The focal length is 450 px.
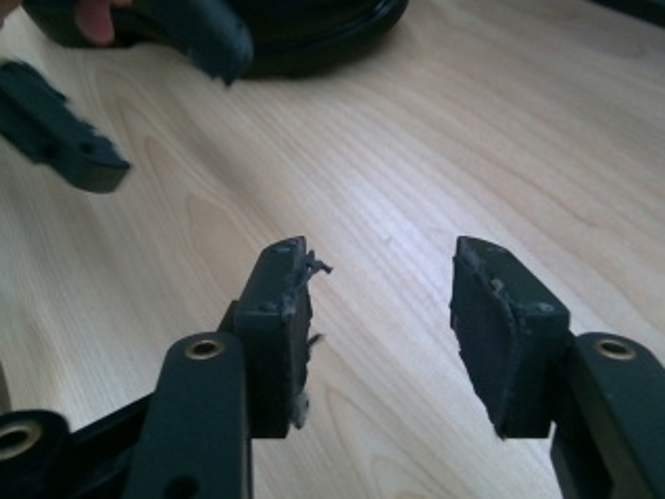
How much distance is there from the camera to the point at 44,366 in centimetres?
21.4

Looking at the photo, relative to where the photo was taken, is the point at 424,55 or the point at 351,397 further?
the point at 424,55

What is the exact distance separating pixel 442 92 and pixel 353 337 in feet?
0.450

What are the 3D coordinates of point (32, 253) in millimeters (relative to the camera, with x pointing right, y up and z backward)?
(-164, -2, -249)

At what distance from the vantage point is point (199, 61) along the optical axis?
6.98 inches

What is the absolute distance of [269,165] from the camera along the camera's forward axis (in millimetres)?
239

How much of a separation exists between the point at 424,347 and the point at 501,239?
58 millimetres

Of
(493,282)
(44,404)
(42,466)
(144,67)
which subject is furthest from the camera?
(144,67)

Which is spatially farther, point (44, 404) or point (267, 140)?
point (267, 140)

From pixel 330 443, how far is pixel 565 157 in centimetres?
16.0

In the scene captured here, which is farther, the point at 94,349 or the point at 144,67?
the point at 144,67

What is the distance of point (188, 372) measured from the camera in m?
0.067

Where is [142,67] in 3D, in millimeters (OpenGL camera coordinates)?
(-127, 121, -304)

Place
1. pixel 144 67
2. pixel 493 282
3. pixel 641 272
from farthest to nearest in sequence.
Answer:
pixel 144 67
pixel 641 272
pixel 493 282

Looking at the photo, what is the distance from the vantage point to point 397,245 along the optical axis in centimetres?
20.1

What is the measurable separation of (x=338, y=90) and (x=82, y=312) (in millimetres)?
176

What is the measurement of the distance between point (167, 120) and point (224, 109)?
3.6 centimetres

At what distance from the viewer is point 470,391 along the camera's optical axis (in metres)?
0.167

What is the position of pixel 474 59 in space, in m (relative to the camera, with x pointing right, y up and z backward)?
(0.077, 0.102, -0.242)

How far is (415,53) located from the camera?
0.831ft

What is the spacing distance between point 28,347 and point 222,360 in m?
0.202

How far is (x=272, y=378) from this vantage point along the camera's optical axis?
7.7 cm

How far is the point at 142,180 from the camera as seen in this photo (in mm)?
255
